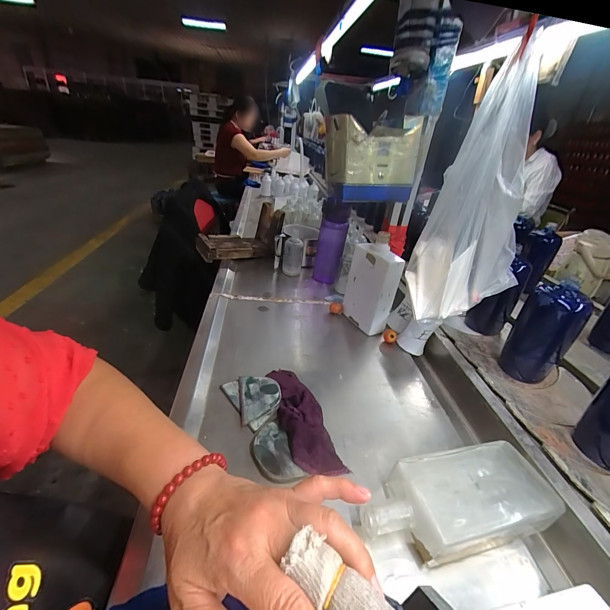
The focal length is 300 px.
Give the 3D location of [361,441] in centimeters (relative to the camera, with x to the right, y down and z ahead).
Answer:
(8.1, 19.4, 43.2)

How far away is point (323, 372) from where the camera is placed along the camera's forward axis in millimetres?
541

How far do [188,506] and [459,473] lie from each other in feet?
0.982

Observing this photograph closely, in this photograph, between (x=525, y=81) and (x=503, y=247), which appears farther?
(x=503, y=247)

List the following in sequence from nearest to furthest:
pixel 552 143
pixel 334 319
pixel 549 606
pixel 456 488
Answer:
pixel 549 606
pixel 456 488
pixel 334 319
pixel 552 143

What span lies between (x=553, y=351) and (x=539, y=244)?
1.467ft

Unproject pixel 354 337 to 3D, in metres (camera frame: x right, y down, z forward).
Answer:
(0.106, 0.069, 0.652)

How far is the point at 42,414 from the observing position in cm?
25.1

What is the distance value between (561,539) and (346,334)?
42.2 centimetres

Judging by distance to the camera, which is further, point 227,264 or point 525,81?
point 227,264

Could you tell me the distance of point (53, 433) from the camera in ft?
0.868

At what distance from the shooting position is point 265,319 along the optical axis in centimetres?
66.6

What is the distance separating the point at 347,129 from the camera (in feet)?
1.675

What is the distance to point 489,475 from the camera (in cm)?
35.4

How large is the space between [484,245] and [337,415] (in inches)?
13.19

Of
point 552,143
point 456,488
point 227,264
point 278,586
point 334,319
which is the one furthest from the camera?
point 552,143

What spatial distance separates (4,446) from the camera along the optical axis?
8.68 inches

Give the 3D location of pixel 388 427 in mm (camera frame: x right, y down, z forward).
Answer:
(126, 184, 454)

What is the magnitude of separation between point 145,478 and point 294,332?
0.423 metres

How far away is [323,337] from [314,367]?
0.332 feet

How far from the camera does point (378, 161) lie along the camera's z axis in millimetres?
535

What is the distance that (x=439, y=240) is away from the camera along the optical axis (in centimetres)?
41.5

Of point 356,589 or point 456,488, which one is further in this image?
point 456,488
